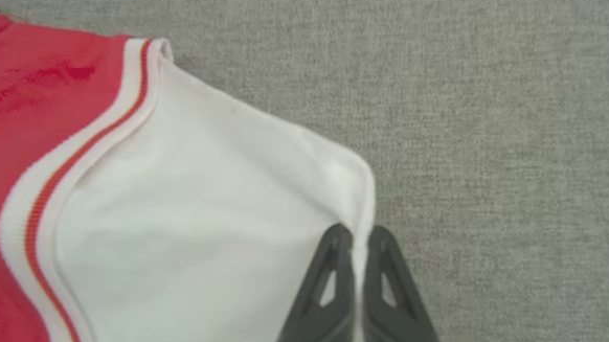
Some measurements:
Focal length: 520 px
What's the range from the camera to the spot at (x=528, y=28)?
153 mm

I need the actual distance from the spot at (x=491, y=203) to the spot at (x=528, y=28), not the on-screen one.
56 mm

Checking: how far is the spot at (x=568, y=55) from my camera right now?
148 mm

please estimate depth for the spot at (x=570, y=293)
129 mm

